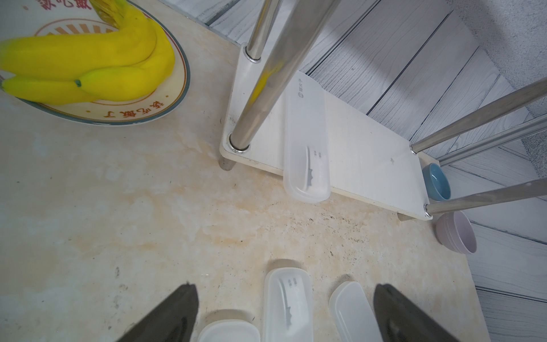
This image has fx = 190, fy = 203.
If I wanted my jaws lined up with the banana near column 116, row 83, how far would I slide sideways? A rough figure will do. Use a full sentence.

The sideways correction needed to align the end effector with the banana near column 116, row 83 is 17 cm to the left.

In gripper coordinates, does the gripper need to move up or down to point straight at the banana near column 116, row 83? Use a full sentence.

In the tool frame, pointing straight at the banana near column 116, row 83 requires the gripper to move up.

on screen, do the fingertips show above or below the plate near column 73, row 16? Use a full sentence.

The fingertips appear below the plate near column 73, row 16 in the photo.

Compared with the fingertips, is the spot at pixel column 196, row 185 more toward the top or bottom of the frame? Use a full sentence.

The spot at pixel column 196, row 185 is closer to the top edge than the fingertips.

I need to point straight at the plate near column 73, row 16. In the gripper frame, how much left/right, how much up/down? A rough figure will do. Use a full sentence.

The alignment correction needed for the plate near column 73, row 16 in the end effector's frame is 26 cm to the left and 15 cm up.

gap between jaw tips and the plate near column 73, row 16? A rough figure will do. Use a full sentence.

The Euclidean distance from the gripper fingertips to the plate near column 73, row 16 is 39 cm.

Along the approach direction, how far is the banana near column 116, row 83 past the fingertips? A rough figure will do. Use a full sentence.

To be level with the banana near column 116, row 83, the gripper must still advance 16 cm.

